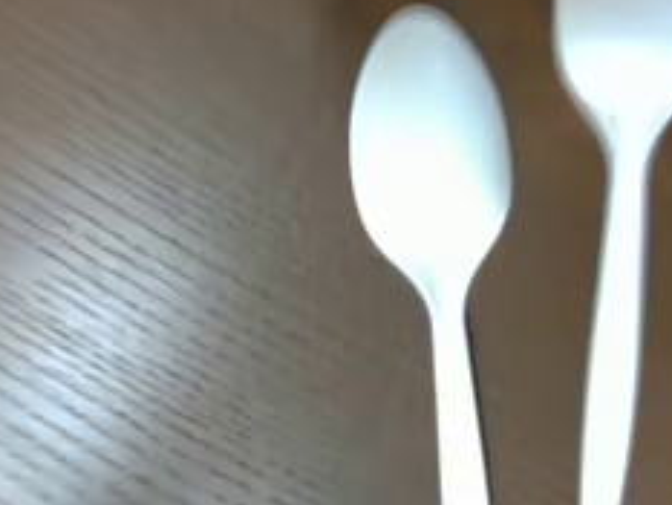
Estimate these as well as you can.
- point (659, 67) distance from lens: 21.3 cm.
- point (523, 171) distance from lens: 22.2 cm.
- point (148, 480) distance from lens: 24.4 cm.
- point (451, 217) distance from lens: 22.3 cm.
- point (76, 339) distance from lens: 23.3 cm.
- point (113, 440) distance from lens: 24.1 cm.
